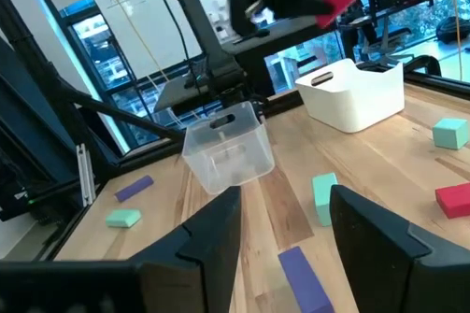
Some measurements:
In which horizontal direction in the image should the gripper be moved to increase its clearance from the purple-blue block at pixel <307, 290>?
left

Right or left? Which way must the teal block at pixel <322, 182> be moved for it to appear horizontally centred in the photo?
left

Looking from the purple-blue block at pixel <307, 290> in the image, is the teal block at pixel <322, 182> up or down?
up

Is advancing the gripper 40 millimetres too little to take its fingertips up to the purple-blue block at pixel <307, 290>?
yep

